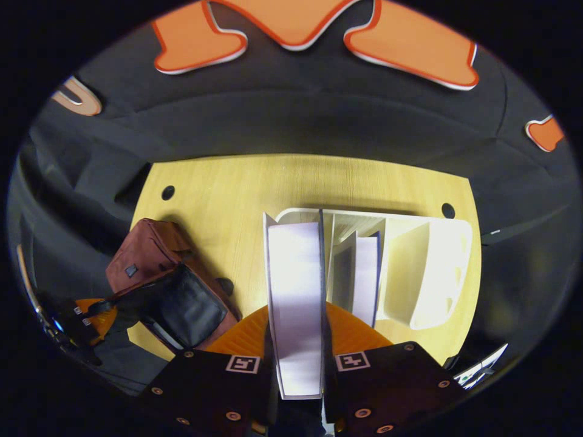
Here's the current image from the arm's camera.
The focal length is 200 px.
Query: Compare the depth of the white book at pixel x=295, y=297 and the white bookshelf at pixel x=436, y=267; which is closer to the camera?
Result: white book
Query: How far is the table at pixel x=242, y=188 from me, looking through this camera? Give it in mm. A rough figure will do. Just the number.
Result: 502
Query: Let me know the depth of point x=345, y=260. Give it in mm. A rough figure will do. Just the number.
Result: 261
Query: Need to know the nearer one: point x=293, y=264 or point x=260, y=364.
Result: point x=260, y=364
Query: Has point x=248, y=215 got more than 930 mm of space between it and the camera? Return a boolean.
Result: False
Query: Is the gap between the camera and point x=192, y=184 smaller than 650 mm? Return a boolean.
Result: True
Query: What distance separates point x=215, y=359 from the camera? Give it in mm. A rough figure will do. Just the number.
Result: 58
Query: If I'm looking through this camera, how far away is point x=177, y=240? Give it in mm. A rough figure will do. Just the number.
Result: 399
